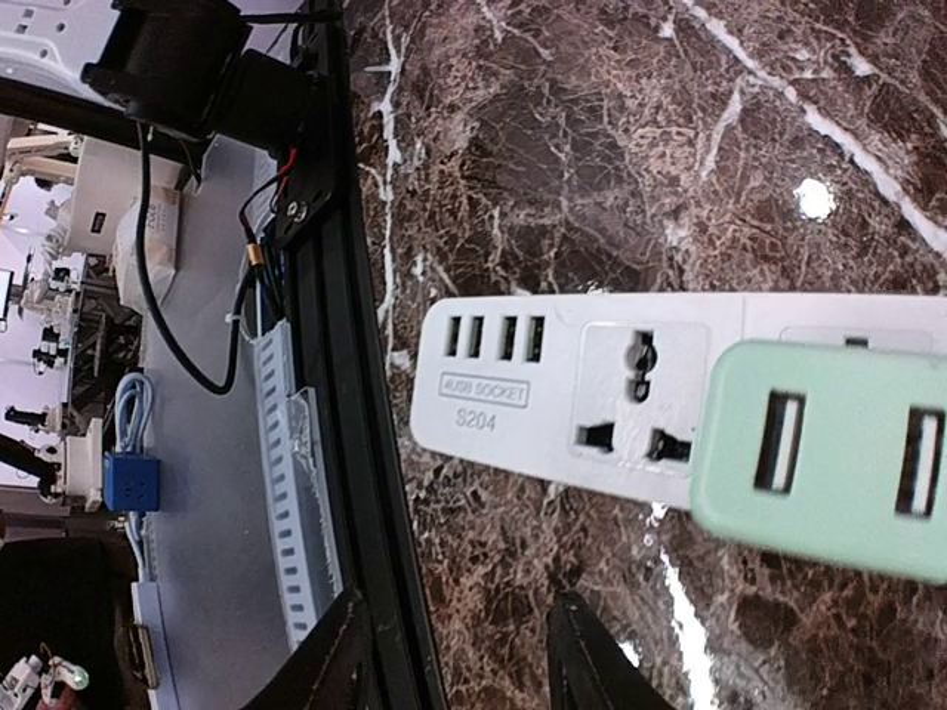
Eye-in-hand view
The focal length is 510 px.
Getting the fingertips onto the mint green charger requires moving forty-one millimetres right, fifty-five millimetres up and twenty-four millimetres back.
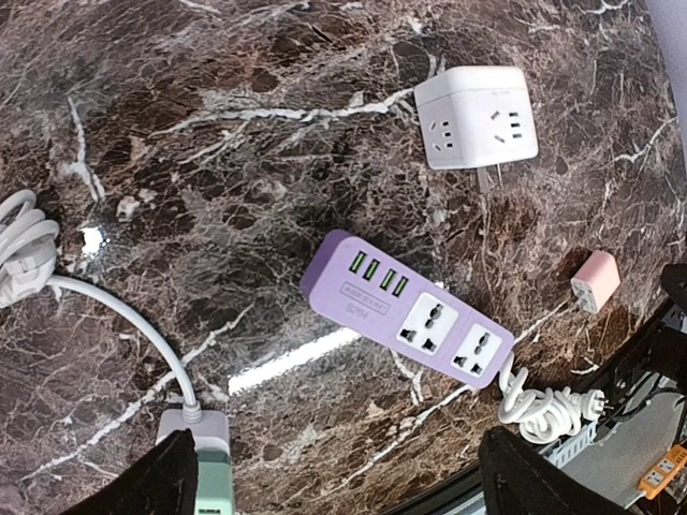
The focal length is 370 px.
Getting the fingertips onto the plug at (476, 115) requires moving seventy-three millimetres right, eighty-five millimetres up and one hundred thirty-three millimetres forward.
